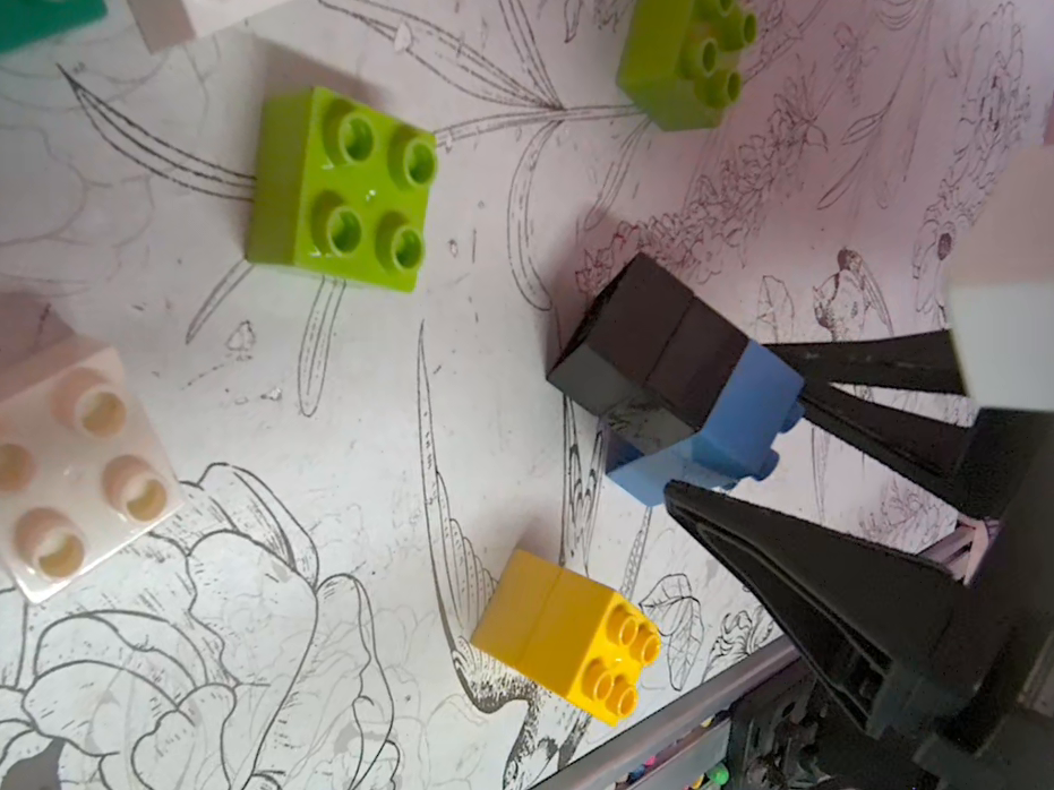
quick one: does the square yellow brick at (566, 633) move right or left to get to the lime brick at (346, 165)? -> left
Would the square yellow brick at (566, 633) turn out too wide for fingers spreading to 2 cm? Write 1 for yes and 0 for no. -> 1
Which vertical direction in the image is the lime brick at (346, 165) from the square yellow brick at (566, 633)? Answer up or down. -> up
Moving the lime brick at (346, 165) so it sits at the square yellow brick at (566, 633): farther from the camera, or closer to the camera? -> farther
